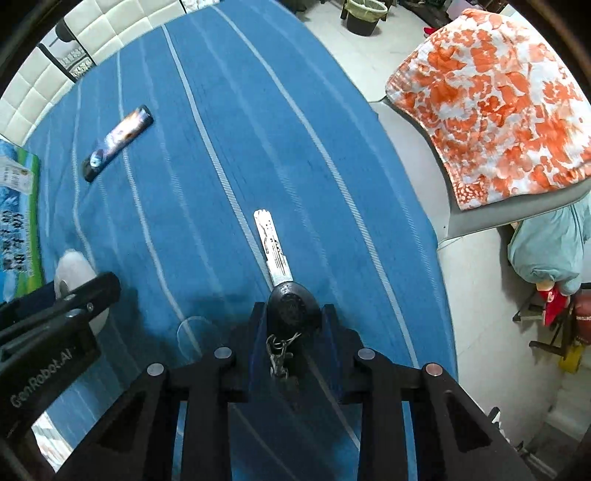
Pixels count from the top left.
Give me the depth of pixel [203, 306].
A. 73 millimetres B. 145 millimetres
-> B
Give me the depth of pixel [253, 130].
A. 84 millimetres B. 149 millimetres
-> B
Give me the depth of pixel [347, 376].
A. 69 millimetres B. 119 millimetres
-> A
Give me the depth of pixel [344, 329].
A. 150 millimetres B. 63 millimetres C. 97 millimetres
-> C
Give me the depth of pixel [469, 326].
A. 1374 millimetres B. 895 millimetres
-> B
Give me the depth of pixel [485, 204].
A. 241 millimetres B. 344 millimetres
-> B
